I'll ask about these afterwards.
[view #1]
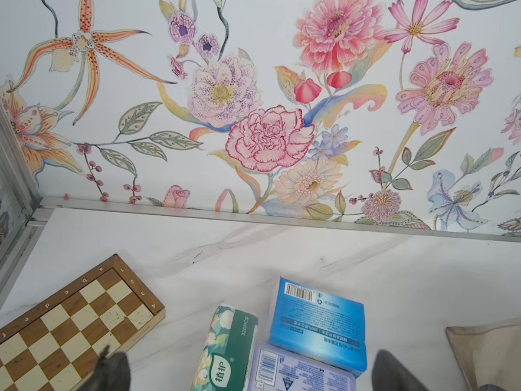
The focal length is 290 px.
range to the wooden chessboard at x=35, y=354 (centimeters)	33.8
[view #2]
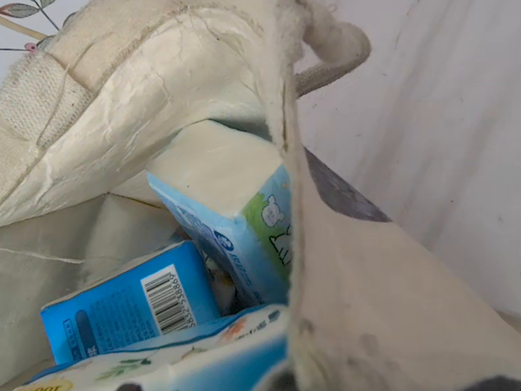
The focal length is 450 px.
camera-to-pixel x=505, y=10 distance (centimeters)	33.2
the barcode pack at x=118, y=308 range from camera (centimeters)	25.1
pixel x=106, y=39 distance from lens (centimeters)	19.5
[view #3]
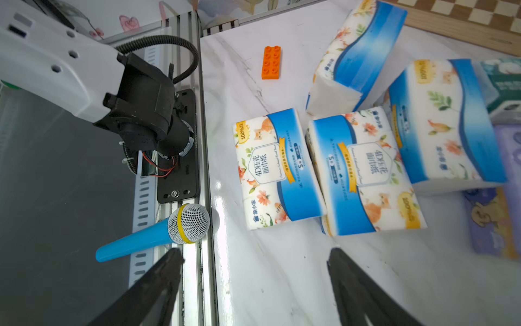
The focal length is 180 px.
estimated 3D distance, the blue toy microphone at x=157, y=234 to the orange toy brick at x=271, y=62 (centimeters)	32.4
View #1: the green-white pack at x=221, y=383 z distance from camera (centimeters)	30.4
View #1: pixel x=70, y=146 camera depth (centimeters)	50.1
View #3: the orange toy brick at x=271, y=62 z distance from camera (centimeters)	34.1
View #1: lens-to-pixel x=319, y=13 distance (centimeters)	41.1
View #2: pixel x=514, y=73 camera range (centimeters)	32.0
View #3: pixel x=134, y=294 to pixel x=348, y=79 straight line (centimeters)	25.1
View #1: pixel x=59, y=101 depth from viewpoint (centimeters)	45.0
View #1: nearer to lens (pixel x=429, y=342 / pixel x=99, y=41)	pixel x=99, y=41
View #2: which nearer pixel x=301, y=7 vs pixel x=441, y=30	pixel x=301, y=7
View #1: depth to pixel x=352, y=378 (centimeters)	37.5
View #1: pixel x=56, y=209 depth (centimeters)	52.2
